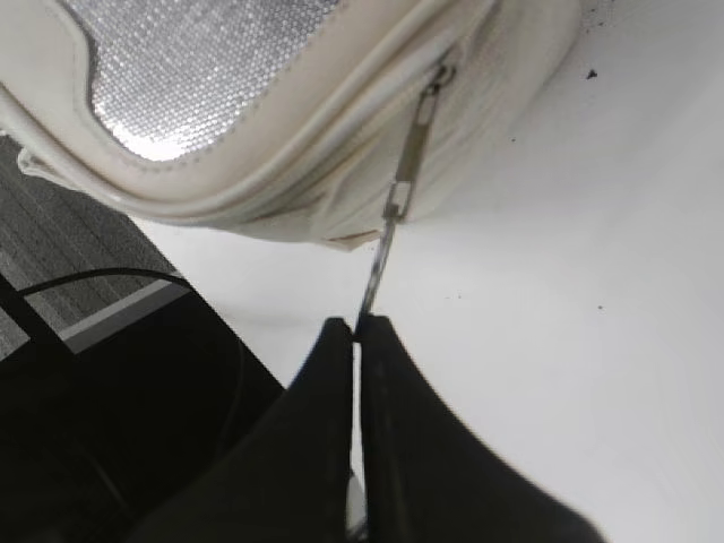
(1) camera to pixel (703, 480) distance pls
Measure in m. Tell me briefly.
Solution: 0.200 meters or so.
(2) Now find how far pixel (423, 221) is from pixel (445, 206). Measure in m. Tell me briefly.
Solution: Approximately 0.011 meters.
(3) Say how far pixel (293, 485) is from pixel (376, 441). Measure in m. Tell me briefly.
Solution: 0.015 meters or so.
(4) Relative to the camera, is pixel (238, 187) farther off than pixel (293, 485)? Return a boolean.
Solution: true
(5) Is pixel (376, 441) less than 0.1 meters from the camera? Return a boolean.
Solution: true
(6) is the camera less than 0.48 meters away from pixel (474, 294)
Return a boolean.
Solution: true
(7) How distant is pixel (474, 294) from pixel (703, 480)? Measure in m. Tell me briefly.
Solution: approx 0.103 meters
